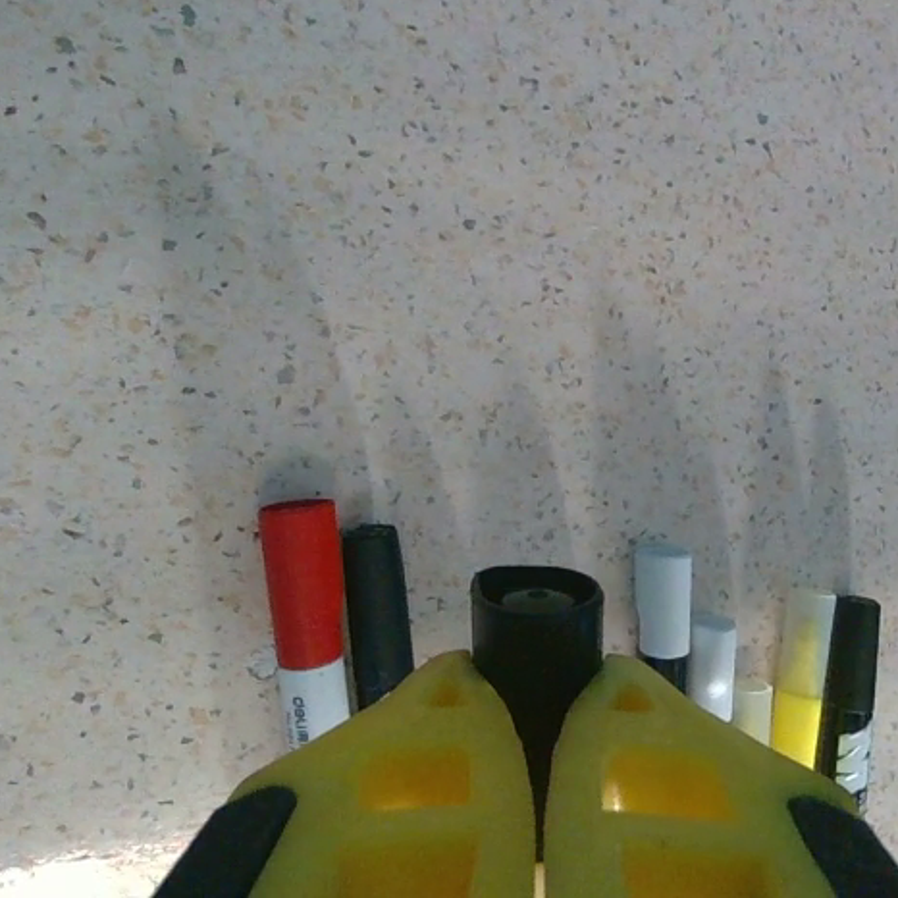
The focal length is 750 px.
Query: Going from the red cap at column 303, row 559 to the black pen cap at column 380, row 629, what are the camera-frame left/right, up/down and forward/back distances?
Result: right by 1.6 centimetres, down by 1.9 centimetres, forward by 1.1 centimetres
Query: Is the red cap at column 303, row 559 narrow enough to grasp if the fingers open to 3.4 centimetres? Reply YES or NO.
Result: YES
